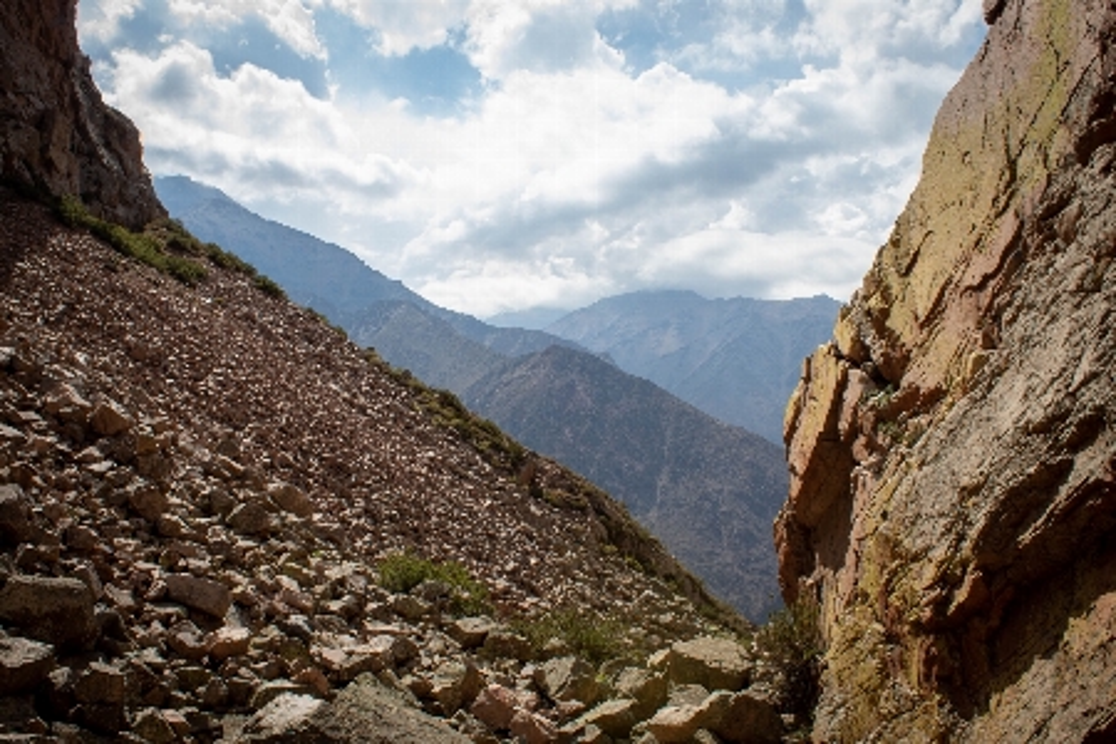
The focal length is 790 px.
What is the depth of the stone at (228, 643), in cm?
623.2
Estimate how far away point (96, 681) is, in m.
4.922
